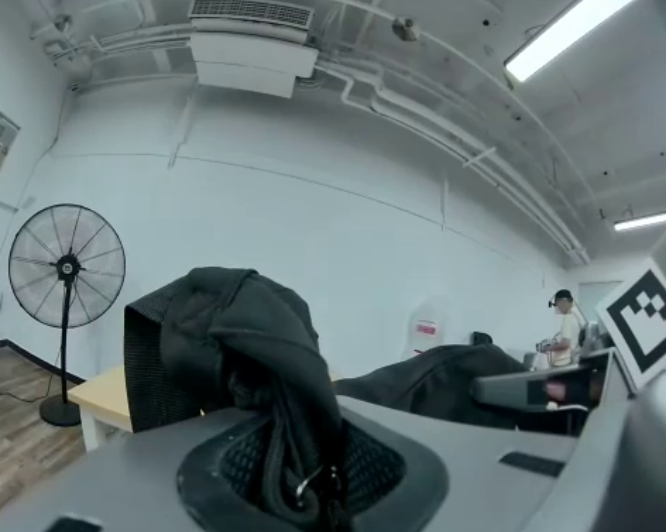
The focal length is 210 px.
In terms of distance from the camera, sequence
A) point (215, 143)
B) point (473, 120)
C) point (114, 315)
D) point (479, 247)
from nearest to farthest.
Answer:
point (114, 315), point (215, 143), point (473, 120), point (479, 247)

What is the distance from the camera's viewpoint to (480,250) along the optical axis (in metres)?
2.351

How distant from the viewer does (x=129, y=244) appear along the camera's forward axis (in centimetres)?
127.2

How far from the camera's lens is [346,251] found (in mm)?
1809

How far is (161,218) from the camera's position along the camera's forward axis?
54.66 inches

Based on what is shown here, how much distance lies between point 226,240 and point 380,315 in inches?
56.01

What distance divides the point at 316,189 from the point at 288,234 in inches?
19.07

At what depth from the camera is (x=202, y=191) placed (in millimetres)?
1519

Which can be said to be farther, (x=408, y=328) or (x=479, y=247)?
(x=479, y=247)

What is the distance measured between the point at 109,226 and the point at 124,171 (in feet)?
2.485

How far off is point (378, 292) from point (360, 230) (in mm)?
564

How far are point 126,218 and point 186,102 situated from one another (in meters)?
1.296

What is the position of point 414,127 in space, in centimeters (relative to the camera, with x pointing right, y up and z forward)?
(74.8, 124.3, 174.4)

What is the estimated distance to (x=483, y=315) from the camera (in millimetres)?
2252

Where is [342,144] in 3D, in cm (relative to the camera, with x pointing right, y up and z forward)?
(11.0, 118.1, 196.7)

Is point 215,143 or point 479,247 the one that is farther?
point 479,247

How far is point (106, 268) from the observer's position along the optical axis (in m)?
0.986

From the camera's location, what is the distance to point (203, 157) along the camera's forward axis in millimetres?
1557

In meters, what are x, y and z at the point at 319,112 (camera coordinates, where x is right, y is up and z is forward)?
(-0.096, 1.575, 1.958)

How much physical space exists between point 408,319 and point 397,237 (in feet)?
2.503

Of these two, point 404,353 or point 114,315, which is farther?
point 404,353

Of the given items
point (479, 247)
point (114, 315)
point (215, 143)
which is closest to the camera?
point (114, 315)

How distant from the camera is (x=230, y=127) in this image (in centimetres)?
166.5
